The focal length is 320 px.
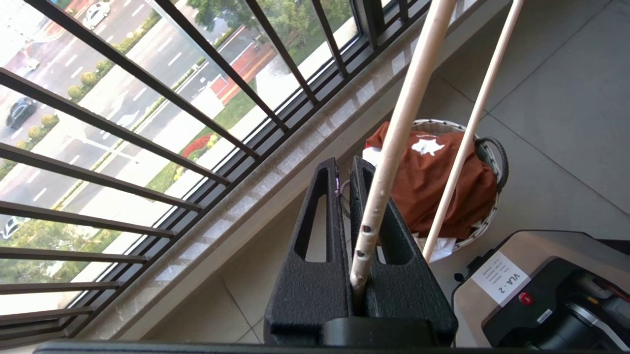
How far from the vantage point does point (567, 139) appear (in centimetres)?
106.6

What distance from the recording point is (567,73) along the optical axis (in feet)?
3.660

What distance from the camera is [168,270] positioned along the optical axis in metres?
1.080

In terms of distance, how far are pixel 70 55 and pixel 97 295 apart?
0.871 metres

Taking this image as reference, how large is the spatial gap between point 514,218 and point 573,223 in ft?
0.540

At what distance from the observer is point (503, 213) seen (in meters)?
1.065

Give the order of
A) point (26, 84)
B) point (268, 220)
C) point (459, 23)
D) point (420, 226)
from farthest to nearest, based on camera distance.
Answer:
point (268, 220) > point (459, 23) > point (420, 226) > point (26, 84)

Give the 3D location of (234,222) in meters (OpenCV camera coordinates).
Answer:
(-0.264, 0.139, 1.049)

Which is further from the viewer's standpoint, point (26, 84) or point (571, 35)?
point (571, 35)

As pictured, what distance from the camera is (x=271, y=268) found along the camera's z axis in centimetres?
125.4

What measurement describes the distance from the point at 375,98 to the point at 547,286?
690mm

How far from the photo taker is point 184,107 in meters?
0.724

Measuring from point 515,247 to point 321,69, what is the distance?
2.425 feet

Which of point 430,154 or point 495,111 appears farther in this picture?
point 495,111

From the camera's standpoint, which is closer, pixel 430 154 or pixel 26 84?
pixel 26 84

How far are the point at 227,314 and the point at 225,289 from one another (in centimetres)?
9.7

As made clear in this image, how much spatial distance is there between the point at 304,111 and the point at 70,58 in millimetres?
606

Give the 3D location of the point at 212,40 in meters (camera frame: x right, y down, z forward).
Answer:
(-0.215, -0.292, 0.669)

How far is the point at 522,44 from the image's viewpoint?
1179 mm

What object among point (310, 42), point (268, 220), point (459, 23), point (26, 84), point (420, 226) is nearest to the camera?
point (26, 84)

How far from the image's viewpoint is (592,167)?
1.027 metres

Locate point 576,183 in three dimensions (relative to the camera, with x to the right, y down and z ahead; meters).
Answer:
(0.841, 0.011, 1.028)

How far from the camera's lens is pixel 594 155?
3.393 ft
